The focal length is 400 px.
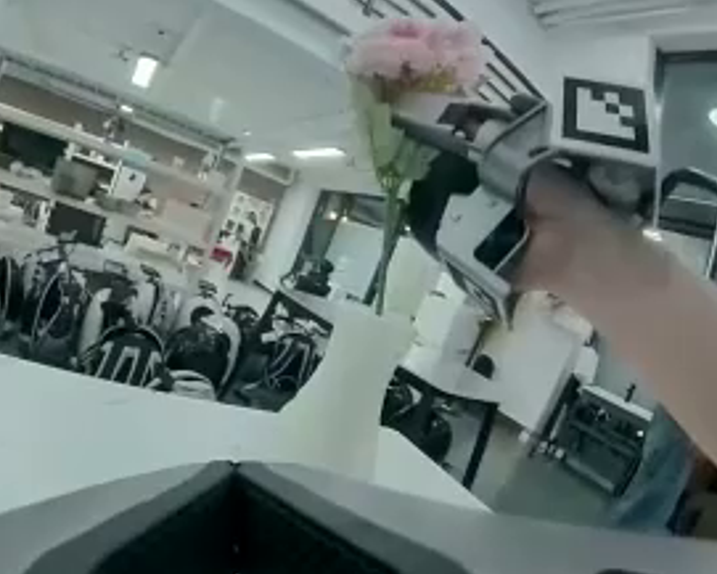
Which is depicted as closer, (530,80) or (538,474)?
(538,474)

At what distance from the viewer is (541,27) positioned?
4440mm

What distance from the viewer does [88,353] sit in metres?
1.332

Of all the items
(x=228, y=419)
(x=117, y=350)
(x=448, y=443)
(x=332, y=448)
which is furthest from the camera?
(x=448, y=443)

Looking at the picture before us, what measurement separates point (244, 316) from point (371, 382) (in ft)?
8.058

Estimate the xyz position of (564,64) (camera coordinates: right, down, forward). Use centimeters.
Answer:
(252.5, -248.5, 433.9)

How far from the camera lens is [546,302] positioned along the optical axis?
4.084 meters

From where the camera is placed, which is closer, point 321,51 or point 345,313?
point 345,313

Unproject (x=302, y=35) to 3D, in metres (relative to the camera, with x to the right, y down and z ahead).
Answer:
(-0.305, -1.786, 2.555)

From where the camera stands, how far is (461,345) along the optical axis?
172.35 inches

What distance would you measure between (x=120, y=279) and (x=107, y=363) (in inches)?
24.86

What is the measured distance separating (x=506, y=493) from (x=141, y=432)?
2.834 m

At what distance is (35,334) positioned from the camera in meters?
1.406

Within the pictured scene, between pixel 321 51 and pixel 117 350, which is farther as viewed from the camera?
pixel 321 51

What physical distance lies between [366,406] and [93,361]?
1.486 meters

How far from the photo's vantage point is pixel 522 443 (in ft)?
12.587

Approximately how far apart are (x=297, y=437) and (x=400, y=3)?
397.6 centimetres

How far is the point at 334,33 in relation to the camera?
2.685 metres

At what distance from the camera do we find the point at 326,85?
332.3 cm

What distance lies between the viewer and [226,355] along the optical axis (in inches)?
77.53

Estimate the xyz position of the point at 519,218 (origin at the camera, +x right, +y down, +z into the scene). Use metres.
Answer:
(0.094, -0.039, 0.237)

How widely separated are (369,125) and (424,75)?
0.058 m

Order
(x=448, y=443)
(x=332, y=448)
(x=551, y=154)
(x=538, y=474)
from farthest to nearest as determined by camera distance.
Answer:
(x=538, y=474) → (x=448, y=443) → (x=332, y=448) → (x=551, y=154)
